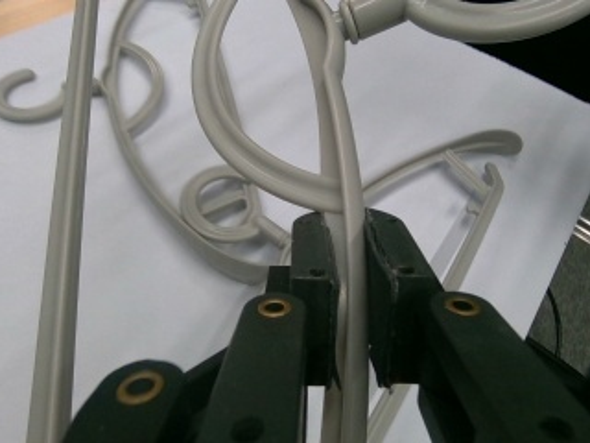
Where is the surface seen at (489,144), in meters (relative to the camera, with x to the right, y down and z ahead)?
(0.168, -0.066, 0.341)

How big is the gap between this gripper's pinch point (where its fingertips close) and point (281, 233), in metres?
0.151

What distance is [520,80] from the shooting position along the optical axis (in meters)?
0.423

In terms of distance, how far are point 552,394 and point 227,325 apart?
0.690 feet

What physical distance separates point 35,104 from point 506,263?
1.274ft

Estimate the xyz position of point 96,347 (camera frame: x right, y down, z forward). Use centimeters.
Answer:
(-11.2, 7.2, 22.8)

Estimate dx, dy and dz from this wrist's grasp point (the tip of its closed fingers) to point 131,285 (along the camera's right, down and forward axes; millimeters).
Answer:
(-113, 32, 138)

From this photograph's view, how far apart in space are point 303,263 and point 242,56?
1.181 ft

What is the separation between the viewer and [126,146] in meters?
0.302

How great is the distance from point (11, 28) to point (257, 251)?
330 mm

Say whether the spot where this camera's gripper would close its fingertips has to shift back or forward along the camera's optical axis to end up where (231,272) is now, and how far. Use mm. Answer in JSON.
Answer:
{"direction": "forward", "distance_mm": 139}

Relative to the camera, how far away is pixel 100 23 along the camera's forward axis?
390mm

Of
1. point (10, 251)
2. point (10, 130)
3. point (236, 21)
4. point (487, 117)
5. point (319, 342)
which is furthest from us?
point (236, 21)

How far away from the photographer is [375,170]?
1.074 feet

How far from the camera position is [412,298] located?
0.244ft

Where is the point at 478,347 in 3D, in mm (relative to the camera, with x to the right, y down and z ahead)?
(28, 19, 60)

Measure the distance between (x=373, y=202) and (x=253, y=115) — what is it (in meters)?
0.128

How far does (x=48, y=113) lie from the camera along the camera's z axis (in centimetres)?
31.5

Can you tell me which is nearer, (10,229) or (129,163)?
(10,229)

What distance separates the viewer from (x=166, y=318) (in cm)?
24.2

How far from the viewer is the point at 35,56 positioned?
1.168 ft

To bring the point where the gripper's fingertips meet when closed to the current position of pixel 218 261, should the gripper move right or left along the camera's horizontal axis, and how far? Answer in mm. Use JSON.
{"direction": "left", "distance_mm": 60}

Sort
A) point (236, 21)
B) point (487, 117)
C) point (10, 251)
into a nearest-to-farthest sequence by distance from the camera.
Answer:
1. point (10, 251)
2. point (487, 117)
3. point (236, 21)

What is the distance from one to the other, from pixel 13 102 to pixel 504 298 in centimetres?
40.4

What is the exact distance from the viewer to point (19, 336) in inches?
8.94

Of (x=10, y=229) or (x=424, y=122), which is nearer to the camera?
(x=10, y=229)

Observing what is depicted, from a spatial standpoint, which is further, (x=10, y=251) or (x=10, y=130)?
(x=10, y=130)
